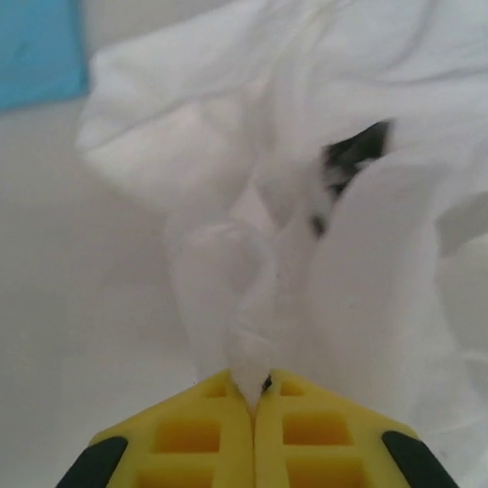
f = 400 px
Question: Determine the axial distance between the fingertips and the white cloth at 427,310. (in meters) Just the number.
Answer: 0.113

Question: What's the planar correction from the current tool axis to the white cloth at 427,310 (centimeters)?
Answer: right 9.6, down 5.6

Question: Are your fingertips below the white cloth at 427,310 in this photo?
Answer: yes

